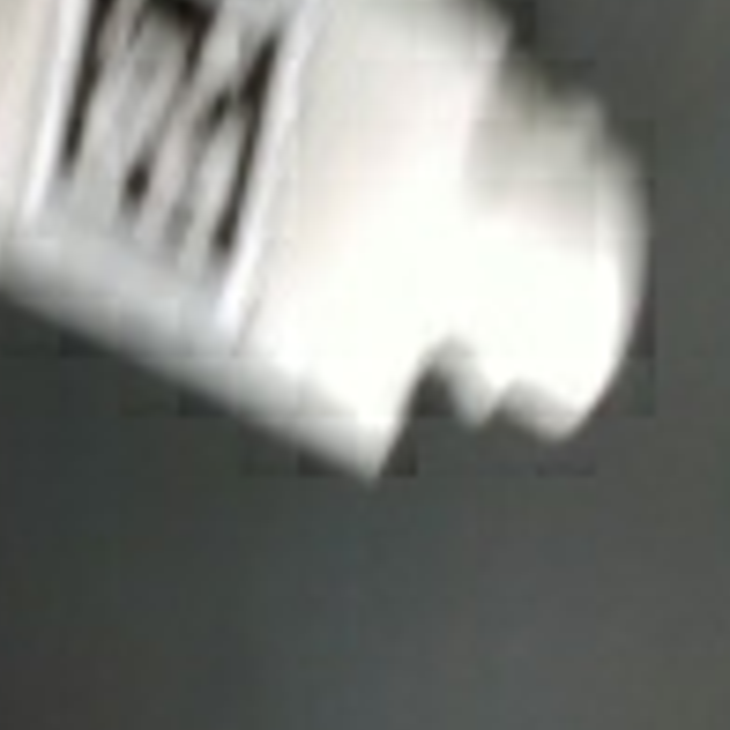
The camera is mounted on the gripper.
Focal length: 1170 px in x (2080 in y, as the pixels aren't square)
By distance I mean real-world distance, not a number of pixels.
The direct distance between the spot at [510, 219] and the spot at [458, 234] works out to 7 millimetres.
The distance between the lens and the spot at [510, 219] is 134 millimetres.
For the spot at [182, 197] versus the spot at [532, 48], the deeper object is the spot at [532, 48].
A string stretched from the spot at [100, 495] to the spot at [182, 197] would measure 48 millimetres.
